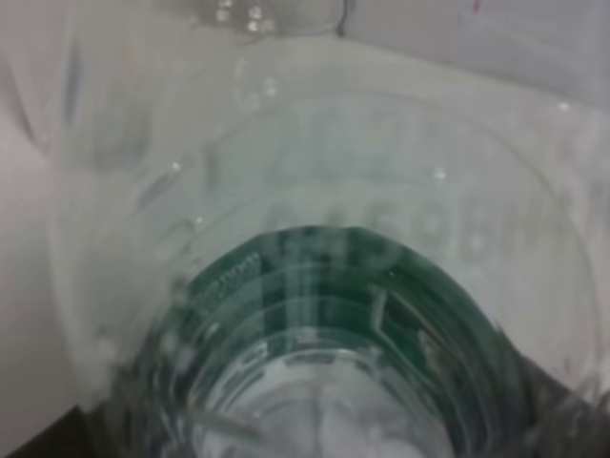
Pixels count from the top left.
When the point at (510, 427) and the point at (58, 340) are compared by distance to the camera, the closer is the point at (510, 427).
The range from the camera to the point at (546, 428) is ten centimetres.
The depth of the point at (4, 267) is twenty-one centimetres.
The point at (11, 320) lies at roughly twenty centimetres from the camera.
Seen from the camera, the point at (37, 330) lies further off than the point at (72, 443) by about eleven centimetres.
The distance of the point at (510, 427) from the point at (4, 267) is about eighteen centimetres.
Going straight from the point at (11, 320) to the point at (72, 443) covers thirteen centimetres.
